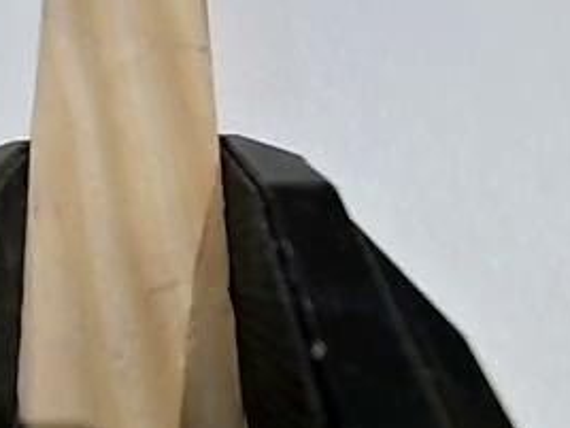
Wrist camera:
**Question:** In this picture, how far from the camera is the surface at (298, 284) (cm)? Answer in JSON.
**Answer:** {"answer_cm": 6.6}

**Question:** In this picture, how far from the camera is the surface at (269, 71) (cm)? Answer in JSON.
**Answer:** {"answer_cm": 11.0}

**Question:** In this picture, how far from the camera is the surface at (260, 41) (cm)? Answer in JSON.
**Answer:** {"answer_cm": 11.2}

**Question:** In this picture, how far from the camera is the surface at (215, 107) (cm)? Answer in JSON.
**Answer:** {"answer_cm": 9.7}

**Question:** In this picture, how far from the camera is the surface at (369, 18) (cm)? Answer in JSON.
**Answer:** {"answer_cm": 11.8}

